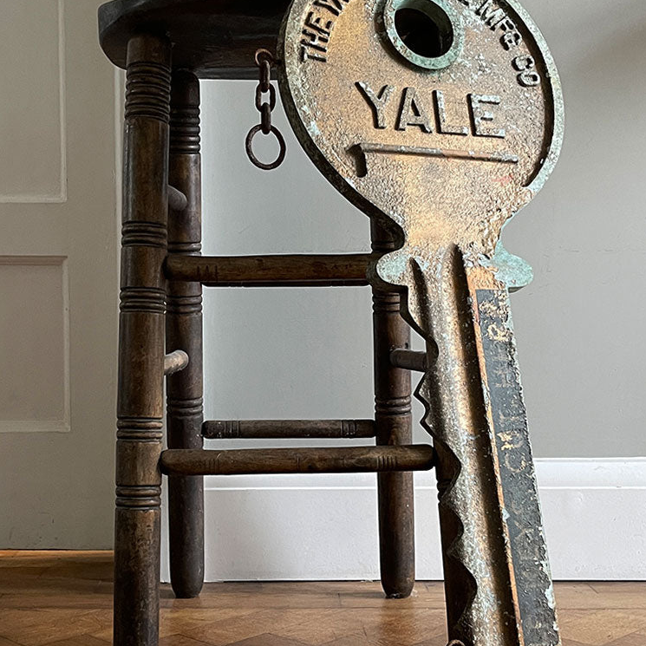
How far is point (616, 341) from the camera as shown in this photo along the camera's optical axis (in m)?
1.64

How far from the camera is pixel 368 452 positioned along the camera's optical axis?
1058 mm

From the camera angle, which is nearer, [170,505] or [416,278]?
[416,278]

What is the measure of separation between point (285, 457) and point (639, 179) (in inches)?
33.8

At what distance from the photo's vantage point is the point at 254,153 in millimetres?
1627

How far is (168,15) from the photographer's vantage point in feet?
3.68

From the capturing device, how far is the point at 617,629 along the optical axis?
52.2 inches

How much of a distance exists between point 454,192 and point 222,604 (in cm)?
71

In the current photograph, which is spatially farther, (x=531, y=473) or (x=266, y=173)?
(x=266, y=173)

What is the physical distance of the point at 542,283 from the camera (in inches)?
64.4

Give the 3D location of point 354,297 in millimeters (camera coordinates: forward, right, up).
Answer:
(1632, 48, 39)

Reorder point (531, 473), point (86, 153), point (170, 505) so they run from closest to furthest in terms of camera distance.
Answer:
point (531, 473), point (170, 505), point (86, 153)

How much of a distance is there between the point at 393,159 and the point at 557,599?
0.78 m

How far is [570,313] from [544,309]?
0.04 meters

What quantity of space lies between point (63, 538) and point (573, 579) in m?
0.87

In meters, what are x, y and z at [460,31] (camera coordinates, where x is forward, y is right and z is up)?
(1.07, 0.14, 0.29)

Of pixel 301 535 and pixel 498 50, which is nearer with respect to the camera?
pixel 498 50

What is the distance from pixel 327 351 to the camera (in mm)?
1628

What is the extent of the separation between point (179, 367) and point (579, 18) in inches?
33.0

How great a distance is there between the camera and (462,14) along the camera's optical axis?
108 centimetres

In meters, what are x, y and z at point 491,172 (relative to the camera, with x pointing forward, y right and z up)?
(1.06, 0.17, 0.15)

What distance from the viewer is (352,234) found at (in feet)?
5.34

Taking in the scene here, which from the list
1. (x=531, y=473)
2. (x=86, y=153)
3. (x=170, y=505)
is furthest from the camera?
(x=86, y=153)
